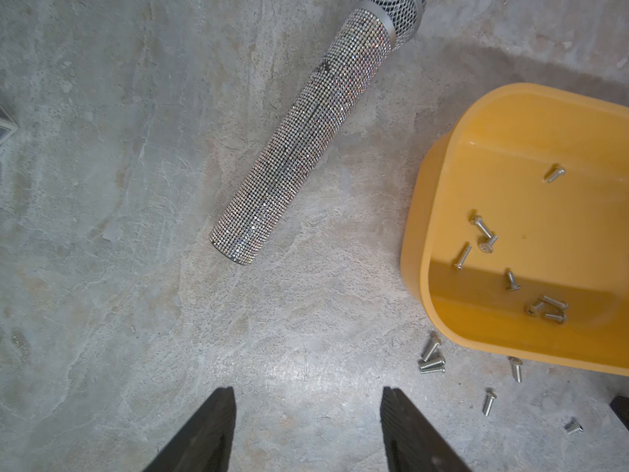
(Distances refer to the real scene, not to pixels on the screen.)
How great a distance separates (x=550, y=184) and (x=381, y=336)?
19.7 cm

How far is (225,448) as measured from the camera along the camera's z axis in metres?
0.08

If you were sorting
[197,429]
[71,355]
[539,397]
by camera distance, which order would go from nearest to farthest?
1. [197,429]
2. [71,355]
3. [539,397]

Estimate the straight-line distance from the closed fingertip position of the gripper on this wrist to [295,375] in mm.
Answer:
160

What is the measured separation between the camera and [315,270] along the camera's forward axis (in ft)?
0.76

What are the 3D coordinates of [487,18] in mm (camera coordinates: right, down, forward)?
(143, -168, 226)

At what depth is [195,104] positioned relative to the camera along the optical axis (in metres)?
0.21

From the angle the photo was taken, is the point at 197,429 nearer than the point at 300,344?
Yes

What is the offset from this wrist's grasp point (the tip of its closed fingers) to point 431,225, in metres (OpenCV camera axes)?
(0.076, -0.059, 0.078)

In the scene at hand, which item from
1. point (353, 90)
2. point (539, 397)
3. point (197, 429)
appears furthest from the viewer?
point (539, 397)

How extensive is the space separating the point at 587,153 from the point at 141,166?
1.214 feet

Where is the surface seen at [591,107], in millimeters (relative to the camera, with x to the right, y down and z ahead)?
(177, -76, 173)

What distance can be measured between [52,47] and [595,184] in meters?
0.46

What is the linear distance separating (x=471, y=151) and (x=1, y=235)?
39.2cm

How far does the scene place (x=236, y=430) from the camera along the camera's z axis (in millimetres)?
237

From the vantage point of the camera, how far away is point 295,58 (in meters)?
0.22

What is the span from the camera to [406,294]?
0.24 metres

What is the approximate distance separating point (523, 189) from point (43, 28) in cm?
40.4

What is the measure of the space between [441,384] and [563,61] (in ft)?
0.95

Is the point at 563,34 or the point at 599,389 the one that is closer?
the point at 563,34

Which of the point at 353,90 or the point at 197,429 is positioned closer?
the point at 197,429

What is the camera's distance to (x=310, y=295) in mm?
233

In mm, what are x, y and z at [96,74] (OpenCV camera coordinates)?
(-169, -117, 207)

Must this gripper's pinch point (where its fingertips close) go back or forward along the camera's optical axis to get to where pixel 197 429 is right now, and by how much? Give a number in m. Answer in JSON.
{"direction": "back", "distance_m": 0.024}

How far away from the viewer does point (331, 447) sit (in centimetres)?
24.6

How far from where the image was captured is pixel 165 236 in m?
0.22

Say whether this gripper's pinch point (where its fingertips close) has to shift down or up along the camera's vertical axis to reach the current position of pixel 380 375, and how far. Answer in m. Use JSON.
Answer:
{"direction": "down", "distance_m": 0.069}
